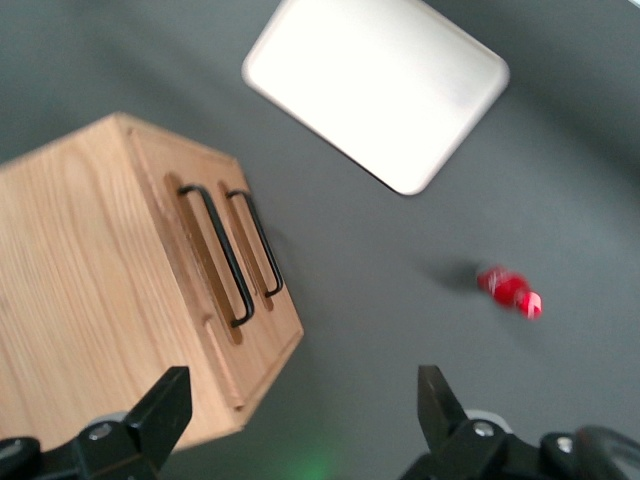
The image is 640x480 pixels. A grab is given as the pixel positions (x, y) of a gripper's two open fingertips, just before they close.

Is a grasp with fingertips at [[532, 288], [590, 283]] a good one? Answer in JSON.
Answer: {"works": false, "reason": "finger_hits_object"}

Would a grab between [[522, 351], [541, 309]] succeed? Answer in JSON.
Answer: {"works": false, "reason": "slips"}

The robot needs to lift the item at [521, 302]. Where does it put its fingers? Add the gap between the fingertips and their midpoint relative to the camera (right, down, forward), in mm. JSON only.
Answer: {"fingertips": [[512, 320], [527, 277]], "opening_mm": 62, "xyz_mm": [262, 79, 515]}

